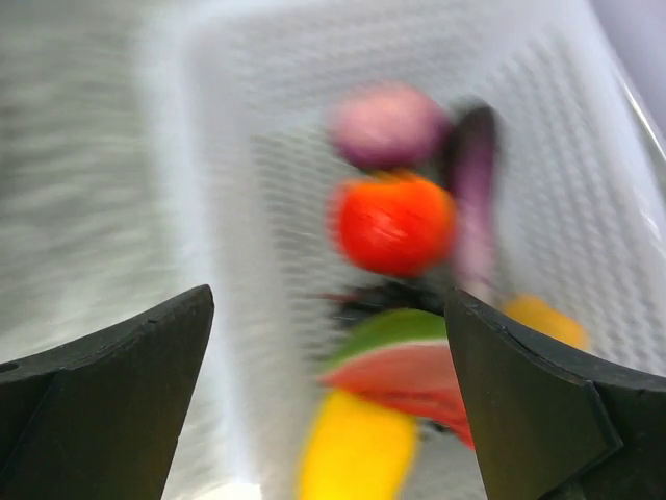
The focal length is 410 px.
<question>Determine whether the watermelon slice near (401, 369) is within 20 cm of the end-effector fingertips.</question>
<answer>Yes.</answer>
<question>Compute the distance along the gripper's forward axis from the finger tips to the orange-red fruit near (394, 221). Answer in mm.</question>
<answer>The orange-red fruit near (394, 221): 95 mm.</answer>
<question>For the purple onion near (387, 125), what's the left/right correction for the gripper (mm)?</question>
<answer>35 mm right to line up with the purple onion near (387, 125).</answer>
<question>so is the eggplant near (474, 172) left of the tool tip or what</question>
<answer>No.</answer>
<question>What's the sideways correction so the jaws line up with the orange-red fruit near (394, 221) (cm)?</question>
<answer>Close to 3.8 cm right.</answer>
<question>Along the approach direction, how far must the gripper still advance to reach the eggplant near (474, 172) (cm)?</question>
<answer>About 14.2 cm along the axis.</answer>
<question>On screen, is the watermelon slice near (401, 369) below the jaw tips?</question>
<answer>Yes.</answer>
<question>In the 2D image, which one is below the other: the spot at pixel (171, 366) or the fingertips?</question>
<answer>In the 2D image, the spot at pixel (171, 366) is below the fingertips.</answer>
